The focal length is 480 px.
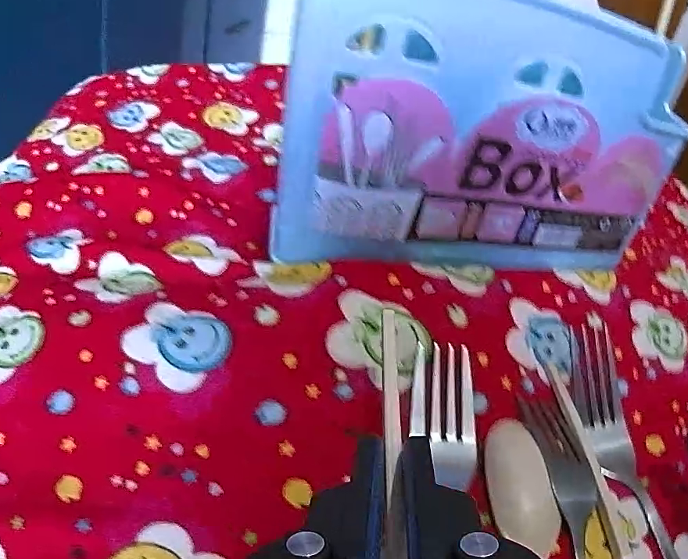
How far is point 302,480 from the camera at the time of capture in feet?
0.465

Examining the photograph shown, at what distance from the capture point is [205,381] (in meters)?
0.157

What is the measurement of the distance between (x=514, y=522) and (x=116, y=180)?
255mm

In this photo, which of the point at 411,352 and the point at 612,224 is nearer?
the point at 411,352

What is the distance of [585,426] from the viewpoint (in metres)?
0.167

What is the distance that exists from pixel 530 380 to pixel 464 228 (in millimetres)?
71

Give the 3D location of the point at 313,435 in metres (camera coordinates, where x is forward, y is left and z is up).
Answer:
(0.154, 0.011, -0.051)

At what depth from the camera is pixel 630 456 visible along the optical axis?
6.21 inches

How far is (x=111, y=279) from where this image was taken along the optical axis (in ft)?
0.663

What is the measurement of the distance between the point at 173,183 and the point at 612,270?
251 millimetres

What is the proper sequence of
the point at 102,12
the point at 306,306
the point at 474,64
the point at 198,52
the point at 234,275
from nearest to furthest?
1. the point at 474,64
2. the point at 306,306
3. the point at 234,275
4. the point at 102,12
5. the point at 198,52

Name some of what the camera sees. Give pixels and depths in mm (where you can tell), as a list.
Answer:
- pale chopstick [390, 365]
- red smiley-print cloth [95, 335]: 161 mm
- pale spoon [521, 492]: 137 mm
- metal fork [445, 399]: 165 mm

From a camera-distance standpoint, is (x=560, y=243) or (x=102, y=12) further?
(x=102, y=12)

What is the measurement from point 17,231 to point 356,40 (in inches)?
7.80

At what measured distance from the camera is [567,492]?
0.458ft

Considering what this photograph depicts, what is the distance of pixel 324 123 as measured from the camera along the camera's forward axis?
0.570 feet

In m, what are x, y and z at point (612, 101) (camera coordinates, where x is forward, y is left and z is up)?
(0.165, -0.106, 0.076)

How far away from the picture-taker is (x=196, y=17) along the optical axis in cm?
89.5
